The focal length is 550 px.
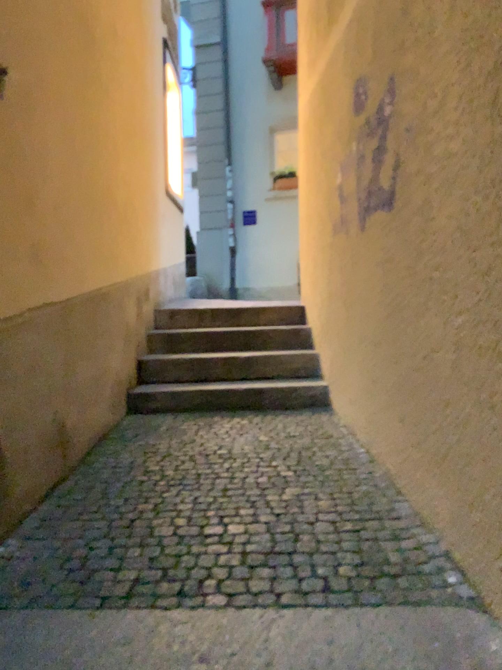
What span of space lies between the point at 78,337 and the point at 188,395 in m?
1.02

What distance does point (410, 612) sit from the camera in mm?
1387

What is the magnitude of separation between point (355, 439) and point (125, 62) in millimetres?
2950

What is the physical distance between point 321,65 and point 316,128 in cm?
35

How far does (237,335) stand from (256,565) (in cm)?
279

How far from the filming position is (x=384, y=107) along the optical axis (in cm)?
198

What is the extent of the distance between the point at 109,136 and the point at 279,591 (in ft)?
9.31

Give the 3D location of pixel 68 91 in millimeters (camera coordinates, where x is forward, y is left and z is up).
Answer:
(2555, 849, 1101)

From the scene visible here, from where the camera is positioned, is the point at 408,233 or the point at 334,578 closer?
the point at 334,578

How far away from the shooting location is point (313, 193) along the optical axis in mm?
3439

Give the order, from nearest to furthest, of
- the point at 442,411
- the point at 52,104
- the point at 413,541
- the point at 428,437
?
the point at 442,411
the point at 428,437
the point at 413,541
the point at 52,104

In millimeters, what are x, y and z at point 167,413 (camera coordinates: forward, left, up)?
(3484, 526, -546)

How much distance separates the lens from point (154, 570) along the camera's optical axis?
63.1 inches

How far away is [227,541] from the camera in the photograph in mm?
1778

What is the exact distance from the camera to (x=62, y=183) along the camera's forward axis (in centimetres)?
249

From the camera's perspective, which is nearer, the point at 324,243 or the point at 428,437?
the point at 428,437

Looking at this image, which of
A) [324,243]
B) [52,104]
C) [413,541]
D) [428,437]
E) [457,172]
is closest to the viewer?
[457,172]

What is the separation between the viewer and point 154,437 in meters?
3.01

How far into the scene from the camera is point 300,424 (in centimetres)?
320

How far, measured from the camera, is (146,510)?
2.03 meters

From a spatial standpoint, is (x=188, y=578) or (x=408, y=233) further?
(x=408, y=233)

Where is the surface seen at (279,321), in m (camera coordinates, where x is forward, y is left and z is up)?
(4.40, -0.24, 0.05)

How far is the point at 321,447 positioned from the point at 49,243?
1608 mm
